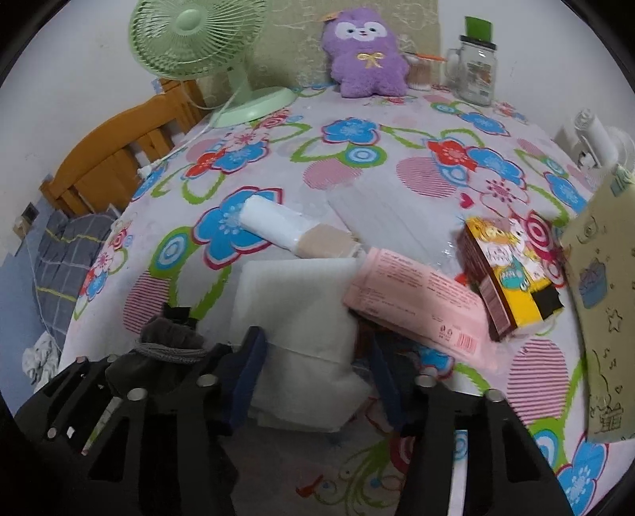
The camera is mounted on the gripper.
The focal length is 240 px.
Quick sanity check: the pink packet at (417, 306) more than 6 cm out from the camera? Yep.
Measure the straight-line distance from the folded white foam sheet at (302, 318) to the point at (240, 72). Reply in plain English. About 44.5 cm apart.
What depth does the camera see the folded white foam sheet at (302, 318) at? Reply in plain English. 11.7 cm.
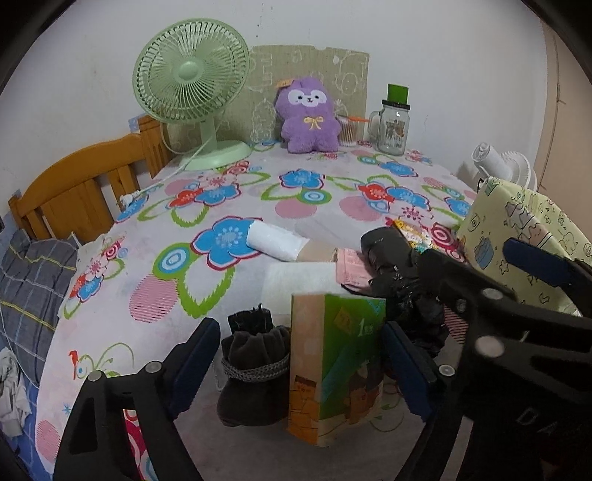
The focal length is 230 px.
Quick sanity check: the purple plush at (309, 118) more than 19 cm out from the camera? Yep.
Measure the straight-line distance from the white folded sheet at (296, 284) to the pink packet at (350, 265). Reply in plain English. About 4.5 cm apart.
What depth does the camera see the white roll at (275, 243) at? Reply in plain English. 22.0 cm.
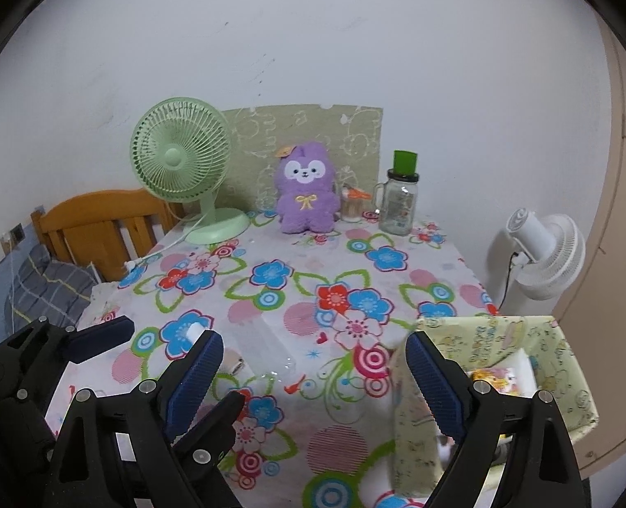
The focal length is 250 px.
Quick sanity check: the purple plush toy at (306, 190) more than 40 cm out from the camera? Yep.
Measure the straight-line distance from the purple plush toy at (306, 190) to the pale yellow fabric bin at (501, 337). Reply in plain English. About 45.5 cm apart.
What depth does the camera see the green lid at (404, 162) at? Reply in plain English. 48.2 cm.
